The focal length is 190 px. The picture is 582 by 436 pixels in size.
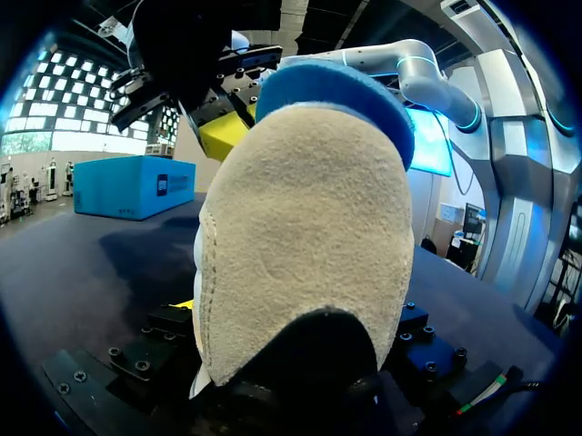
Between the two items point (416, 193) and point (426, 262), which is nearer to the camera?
point (426, 262)

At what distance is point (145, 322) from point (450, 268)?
0.435m

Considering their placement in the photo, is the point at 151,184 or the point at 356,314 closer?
the point at 356,314

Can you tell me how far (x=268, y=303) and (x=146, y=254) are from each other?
0.239 m

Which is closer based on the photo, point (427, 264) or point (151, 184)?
point (427, 264)

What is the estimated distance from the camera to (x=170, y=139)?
402.9 cm

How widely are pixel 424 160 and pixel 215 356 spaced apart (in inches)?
79.42

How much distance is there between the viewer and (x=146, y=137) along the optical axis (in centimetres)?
385.4

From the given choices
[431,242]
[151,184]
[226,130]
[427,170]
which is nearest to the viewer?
[226,130]

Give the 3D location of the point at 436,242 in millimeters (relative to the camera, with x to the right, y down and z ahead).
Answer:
(2095, 281, 2157)

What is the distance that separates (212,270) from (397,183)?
2.20 inches

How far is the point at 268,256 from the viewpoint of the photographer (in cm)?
4.4

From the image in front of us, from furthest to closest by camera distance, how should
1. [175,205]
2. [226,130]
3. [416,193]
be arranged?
1. [416,193]
2. [175,205]
3. [226,130]

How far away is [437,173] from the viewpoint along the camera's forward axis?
138.3 centimetres

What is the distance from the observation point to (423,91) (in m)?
0.286

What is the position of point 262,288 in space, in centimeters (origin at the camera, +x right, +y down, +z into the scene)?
(-0.6, 1.6, 4.3)

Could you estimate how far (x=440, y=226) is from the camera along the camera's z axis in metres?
2.123

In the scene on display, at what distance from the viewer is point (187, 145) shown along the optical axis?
2.247 meters

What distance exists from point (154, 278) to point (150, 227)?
0.648ft

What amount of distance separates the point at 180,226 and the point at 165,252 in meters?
0.135

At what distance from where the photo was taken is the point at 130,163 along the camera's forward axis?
28.8cm

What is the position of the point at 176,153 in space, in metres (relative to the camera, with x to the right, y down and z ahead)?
(-1.599, -0.988, 2.271)

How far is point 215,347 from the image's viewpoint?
0.141 feet
